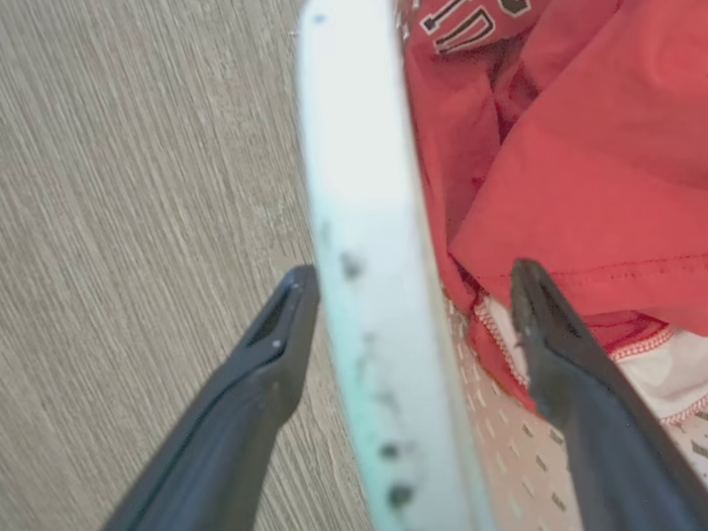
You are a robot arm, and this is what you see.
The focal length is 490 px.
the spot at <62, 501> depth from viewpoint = 26.3 centimetres
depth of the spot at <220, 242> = 22.5 centimetres
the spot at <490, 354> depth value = 17.6 centimetres
